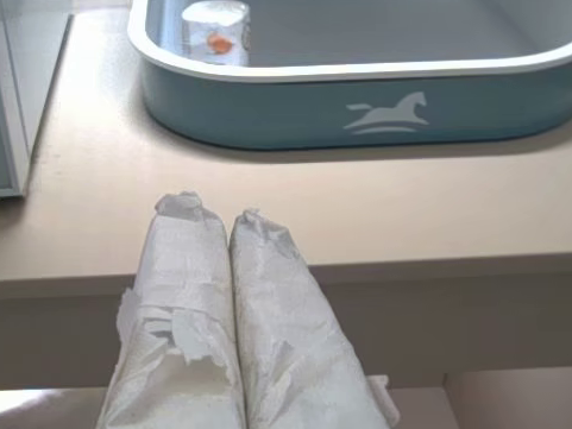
The distance of the surface at 52,263 from the surface at 540,267 is about twenty-eight centimetres.
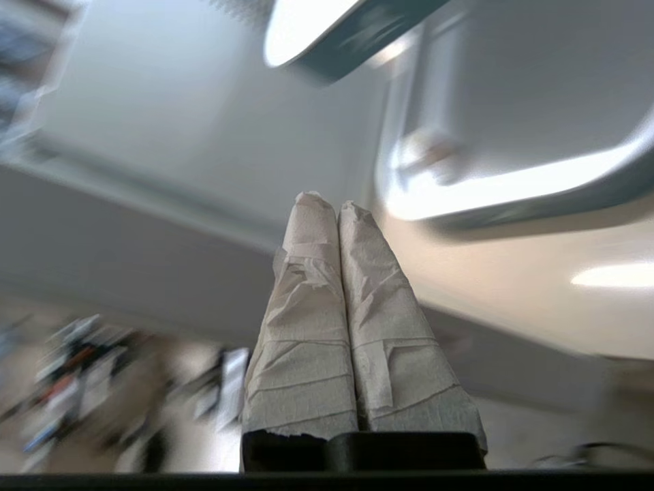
The distance of the surface at 178,20 from the surface at 577,119 is about forty-eight centimetres.
